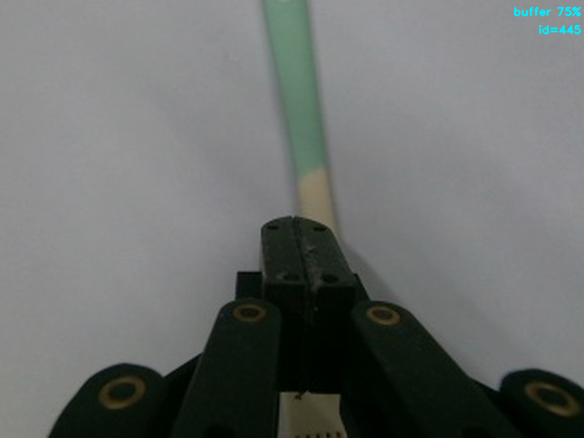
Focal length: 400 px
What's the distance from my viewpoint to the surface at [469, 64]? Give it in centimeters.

Roughly 14.2 cm from the viewpoint.

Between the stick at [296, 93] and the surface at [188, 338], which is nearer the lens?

The surface at [188, 338] is closer to the camera.

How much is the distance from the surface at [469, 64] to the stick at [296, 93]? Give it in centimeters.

Estimated: 6.1 cm.

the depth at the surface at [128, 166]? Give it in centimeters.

It's 12.0 cm away.

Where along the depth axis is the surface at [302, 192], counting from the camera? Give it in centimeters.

Close to 11.6 cm.

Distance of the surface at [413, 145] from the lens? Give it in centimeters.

About 13.2 cm from the camera.

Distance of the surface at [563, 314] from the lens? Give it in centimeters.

Approximately 12.1 cm.

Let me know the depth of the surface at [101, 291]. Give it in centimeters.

It's 10.9 cm away.

